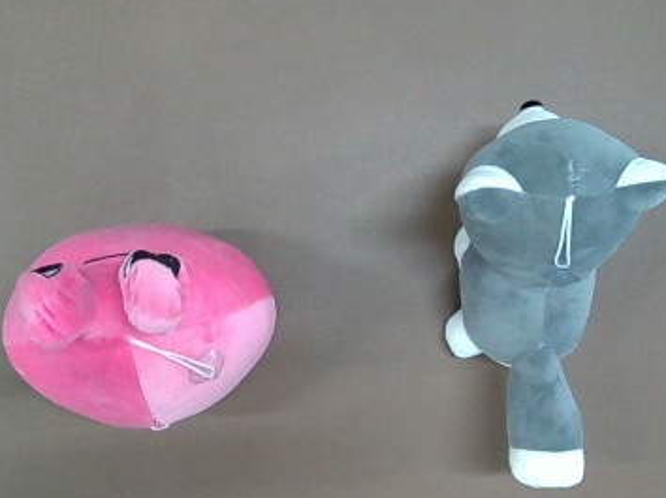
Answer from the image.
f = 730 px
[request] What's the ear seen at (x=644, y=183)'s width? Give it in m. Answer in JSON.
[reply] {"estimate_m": 0.035}
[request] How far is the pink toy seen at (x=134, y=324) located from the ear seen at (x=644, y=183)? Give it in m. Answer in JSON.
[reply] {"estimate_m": 0.321}
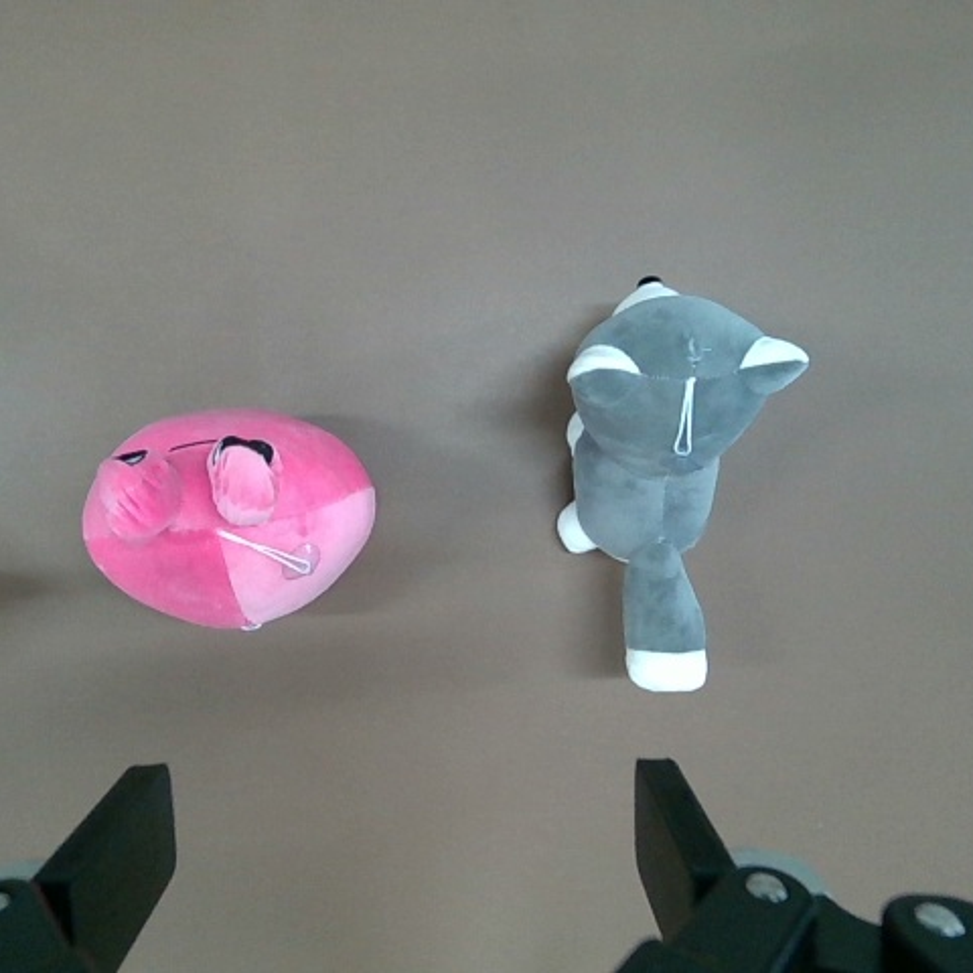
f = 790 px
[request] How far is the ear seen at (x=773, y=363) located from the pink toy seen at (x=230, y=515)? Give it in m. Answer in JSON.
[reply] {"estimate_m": 0.320}
